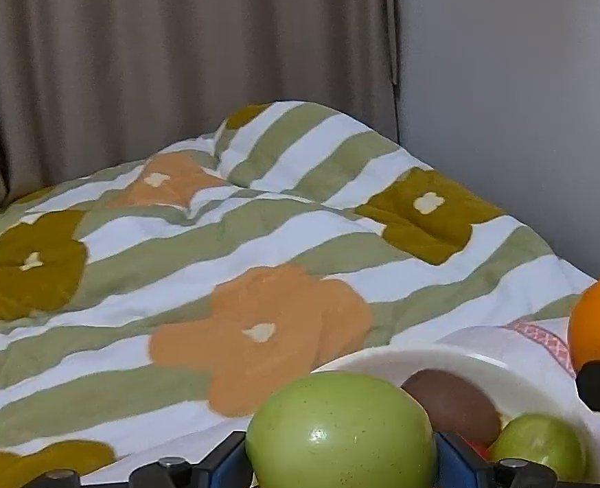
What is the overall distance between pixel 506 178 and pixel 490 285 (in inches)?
20.29

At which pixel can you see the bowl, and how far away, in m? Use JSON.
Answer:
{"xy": [515, 391], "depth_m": 0.290}

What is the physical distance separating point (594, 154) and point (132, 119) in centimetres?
104.0

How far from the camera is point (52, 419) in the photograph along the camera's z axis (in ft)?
1.839

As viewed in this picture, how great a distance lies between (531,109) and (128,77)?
914mm

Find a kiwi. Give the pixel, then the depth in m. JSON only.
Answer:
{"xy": [452, 409], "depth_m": 0.268}

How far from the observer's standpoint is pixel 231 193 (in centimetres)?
97.0

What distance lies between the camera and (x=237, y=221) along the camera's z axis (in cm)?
81.7

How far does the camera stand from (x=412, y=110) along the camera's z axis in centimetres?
134.7

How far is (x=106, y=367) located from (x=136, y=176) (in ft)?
1.953

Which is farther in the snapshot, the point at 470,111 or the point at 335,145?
the point at 470,111

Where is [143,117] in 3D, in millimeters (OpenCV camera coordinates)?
(-393, -328, 1228)

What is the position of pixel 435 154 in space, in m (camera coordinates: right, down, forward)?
(0.352, -0.245, 1.314)

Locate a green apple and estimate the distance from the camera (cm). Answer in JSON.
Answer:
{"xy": [342, 464], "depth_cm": 11.6}

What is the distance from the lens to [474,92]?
1.092m

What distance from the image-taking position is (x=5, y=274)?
2.691ft

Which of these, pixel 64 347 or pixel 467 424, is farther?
pixel 64 347

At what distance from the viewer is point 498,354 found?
348 mm

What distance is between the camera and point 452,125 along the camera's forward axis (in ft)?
3.974

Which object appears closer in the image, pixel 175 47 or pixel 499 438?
pixel 499 438
